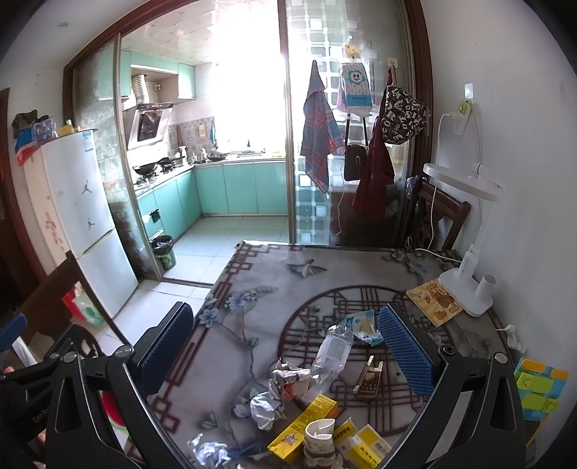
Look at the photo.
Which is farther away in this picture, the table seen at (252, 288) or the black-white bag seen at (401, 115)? The black-white bag.
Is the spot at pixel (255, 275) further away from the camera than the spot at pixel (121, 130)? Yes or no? No.
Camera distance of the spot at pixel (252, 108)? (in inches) 107.1 inches.
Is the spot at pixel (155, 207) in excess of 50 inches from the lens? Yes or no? Yes.
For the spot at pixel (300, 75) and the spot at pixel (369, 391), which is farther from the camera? The spot at pixel (300, 75).
